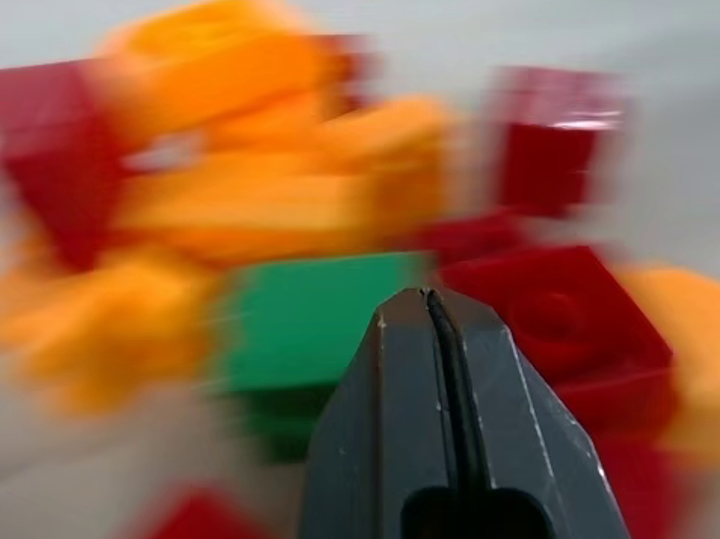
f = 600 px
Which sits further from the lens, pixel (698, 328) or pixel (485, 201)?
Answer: pixel (485, 201)
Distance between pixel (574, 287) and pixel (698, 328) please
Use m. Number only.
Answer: 0.024
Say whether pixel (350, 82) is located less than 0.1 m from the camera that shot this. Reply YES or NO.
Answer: NO
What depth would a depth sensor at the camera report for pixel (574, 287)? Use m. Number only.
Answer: 0.118
